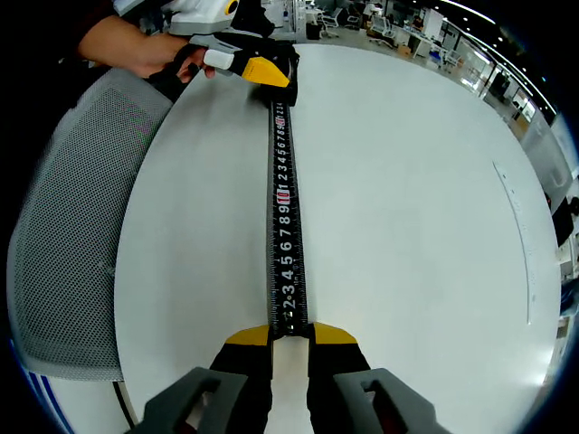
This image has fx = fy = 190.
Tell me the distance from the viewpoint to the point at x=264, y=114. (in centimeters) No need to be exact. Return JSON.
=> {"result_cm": 19}
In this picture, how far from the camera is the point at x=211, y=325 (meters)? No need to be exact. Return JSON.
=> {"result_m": 0.12}
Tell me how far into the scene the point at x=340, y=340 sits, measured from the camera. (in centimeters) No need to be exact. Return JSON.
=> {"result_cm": 8}
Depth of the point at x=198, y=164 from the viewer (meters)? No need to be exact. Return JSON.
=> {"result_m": 0.17}
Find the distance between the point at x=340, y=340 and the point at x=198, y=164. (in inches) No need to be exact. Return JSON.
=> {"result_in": 8}
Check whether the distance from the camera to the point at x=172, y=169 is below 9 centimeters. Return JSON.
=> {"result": false}
